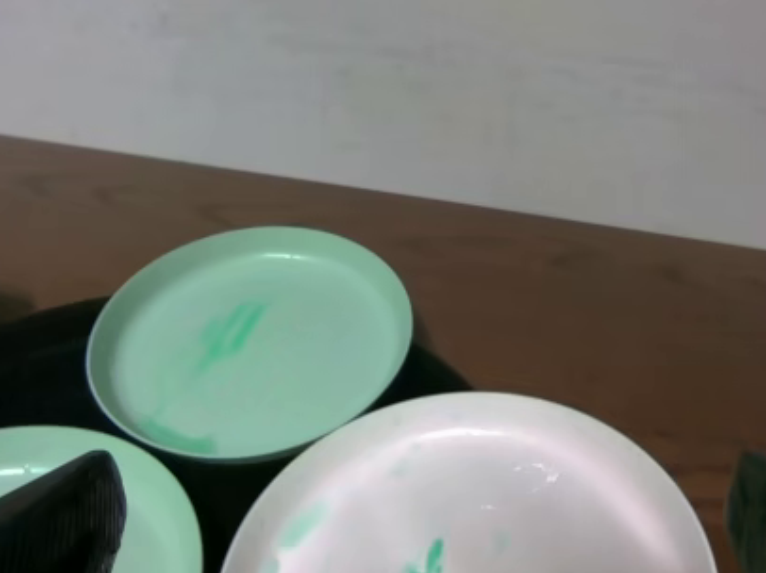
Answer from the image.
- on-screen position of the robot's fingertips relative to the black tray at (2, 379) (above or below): below
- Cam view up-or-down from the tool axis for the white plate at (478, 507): down
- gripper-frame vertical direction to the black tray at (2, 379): down
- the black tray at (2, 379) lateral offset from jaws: left: 9 inches
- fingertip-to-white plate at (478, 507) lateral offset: right: 1 inch
